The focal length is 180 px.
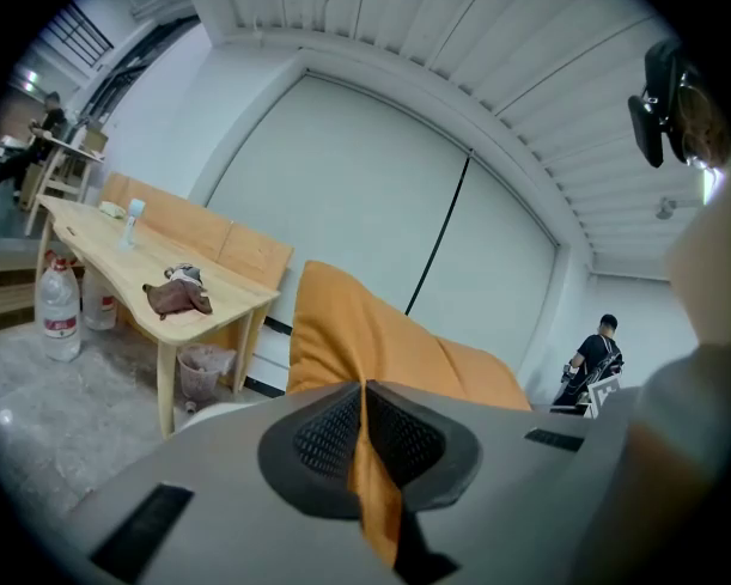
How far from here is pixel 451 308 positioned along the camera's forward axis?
1.452 m

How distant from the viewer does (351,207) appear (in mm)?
1222

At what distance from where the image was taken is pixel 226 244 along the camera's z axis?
892 mm

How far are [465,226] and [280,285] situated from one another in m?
1.574

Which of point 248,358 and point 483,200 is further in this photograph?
point 483,200

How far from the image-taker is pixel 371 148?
1.204 meters

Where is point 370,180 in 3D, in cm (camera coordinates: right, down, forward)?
(3.9, -84.6, 122.8)

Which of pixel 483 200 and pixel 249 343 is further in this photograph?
pixel 483 200

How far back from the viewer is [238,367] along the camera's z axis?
2.895ft

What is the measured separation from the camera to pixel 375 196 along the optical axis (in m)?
1.247

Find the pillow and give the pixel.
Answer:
[363,331]

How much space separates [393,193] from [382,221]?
25.5 centimetres

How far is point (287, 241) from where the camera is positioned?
1158 millimetres

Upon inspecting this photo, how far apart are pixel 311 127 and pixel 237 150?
0.609m

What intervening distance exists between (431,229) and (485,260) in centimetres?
62.6

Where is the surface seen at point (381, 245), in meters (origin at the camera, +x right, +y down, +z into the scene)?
(0.114, -0.341, 1.290)

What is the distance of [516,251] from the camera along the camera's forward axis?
1559 millimetres

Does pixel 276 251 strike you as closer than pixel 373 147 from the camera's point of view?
Yes
